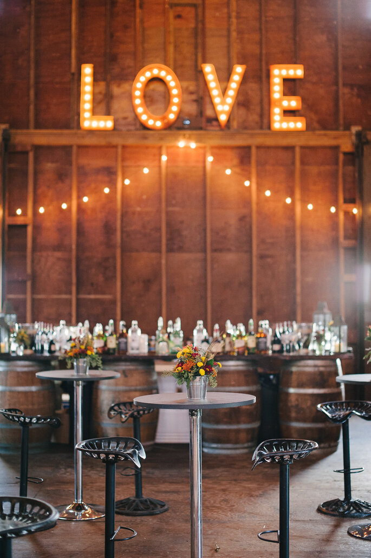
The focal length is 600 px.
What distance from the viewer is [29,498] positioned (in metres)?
2.05

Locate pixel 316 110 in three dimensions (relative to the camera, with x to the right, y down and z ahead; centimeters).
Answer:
(197, -255, 905)

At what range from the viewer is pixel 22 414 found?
13.5 ft

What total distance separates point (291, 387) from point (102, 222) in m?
4.17

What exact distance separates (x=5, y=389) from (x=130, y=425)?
127 centimetres

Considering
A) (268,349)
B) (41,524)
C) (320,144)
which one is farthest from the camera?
(320,144)

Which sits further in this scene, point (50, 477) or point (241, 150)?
point (241, 150)

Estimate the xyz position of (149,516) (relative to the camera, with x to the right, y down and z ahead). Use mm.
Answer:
(-247, 1611, 4074)

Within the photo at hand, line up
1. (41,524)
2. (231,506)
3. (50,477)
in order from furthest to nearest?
(50,477) → (231,506) → (41,524)

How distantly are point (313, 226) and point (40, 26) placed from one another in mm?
5107

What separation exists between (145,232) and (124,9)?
11.1 feet

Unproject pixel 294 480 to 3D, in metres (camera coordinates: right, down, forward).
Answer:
(0.90, 1.66, 4.93)

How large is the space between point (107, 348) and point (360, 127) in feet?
17.3

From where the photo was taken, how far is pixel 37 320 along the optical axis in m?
8.73

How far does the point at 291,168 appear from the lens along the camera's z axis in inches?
351

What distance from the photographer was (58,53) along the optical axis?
355 inches

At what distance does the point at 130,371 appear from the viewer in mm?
5953

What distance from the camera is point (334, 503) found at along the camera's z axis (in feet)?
13.9

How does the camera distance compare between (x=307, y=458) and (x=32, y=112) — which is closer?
(x=307, y=458)

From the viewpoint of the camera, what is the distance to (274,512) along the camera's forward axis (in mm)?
4129

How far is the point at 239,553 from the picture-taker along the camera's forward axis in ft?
11.2

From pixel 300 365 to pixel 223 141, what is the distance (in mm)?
4136

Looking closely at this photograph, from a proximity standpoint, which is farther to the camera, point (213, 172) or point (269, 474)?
point (213, 172)
